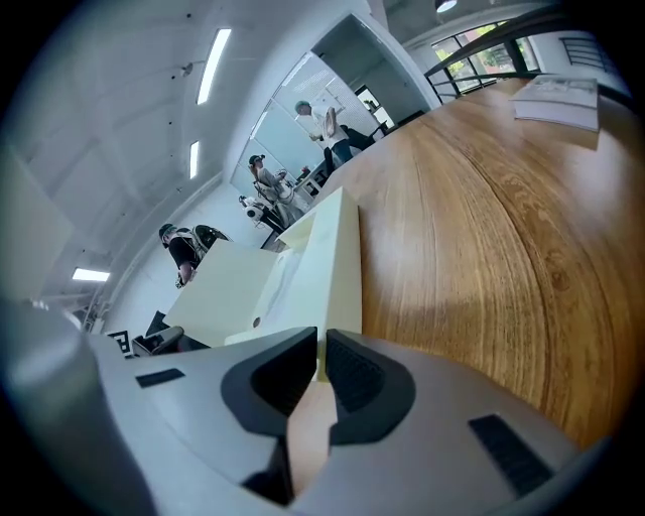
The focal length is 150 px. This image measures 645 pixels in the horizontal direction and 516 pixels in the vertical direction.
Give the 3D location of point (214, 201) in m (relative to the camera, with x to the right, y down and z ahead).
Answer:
(-3.400, -1.689, 4.065)

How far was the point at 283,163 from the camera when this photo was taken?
317.1cm

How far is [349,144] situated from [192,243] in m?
2.226

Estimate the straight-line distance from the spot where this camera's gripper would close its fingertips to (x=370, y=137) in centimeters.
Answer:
244.6

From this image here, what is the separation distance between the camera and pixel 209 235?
3.980 feet

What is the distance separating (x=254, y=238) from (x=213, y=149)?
10.029 feet

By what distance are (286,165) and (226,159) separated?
6.987ft

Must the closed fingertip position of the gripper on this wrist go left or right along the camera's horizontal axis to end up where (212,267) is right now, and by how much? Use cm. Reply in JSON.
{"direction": "left", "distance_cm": 33.0}

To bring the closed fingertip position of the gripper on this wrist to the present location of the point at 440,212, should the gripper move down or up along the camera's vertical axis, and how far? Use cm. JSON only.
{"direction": "up", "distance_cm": 10.6}

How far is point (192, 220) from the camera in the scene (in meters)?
3.659

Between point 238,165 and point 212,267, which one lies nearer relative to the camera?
point 212,267

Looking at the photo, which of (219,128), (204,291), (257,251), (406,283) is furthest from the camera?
(219,128)

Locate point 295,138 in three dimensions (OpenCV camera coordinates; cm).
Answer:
(-52.6, -232.9, 259.5)

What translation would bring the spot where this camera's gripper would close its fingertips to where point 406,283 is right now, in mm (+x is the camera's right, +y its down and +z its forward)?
(94, -23, 36)

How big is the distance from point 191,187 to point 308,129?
12.535 feet

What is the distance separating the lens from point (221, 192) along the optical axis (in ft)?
13.800

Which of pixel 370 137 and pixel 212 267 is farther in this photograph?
pixel 370 137

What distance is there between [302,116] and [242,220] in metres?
3.589

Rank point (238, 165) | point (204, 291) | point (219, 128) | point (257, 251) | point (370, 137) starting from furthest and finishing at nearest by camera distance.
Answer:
point (238, 165) > point (219, 128) > point (370, 137) > point (257, 251) > point (204, 291)

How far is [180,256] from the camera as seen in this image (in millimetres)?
1015

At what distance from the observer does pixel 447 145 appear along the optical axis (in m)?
0.225

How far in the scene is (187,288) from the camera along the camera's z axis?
34.4 cm

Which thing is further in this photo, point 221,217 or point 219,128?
point 221,217

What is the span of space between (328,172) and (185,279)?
8.072 feet

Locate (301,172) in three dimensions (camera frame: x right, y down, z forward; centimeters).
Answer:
(-46.5, -188.4, 324.0)

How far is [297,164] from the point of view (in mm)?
3095

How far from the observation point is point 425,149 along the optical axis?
0.275 meters
